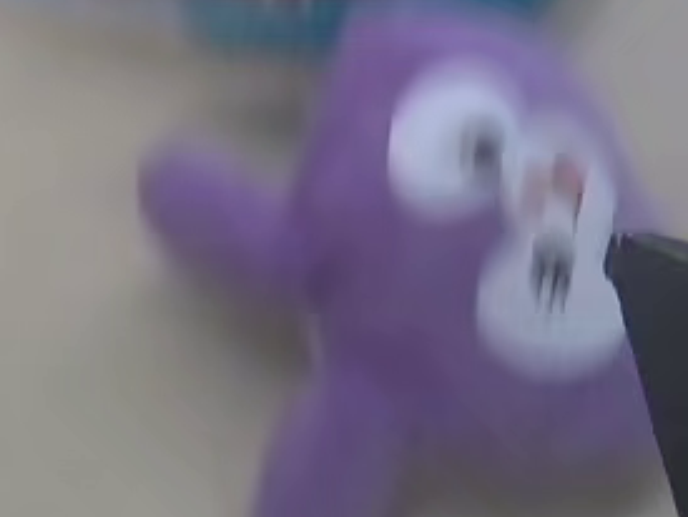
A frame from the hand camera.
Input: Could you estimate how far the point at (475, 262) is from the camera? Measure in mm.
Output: 180 mm.
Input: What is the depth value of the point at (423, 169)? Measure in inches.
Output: 7.2 in.
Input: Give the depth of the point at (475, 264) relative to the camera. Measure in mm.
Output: 180 mm.
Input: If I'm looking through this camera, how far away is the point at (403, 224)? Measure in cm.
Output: 18.4 cm.
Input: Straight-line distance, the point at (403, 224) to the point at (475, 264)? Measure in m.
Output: 0.015 m.
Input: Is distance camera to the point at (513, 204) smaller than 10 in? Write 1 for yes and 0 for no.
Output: 1
